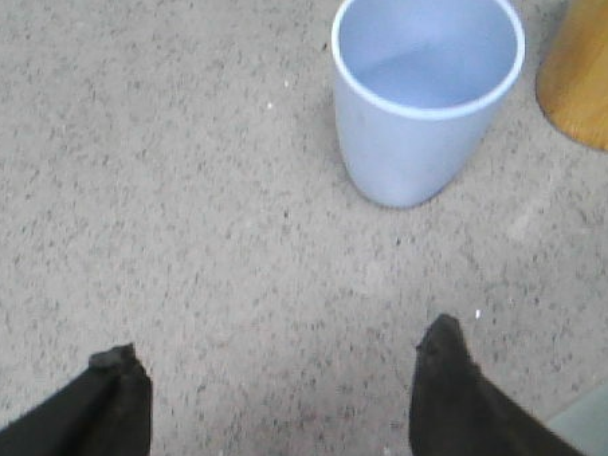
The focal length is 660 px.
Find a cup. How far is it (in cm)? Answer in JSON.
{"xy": [428, 42], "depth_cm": 31.6}
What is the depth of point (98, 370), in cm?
10.1
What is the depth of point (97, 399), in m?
0.093
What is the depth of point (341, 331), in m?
0.328
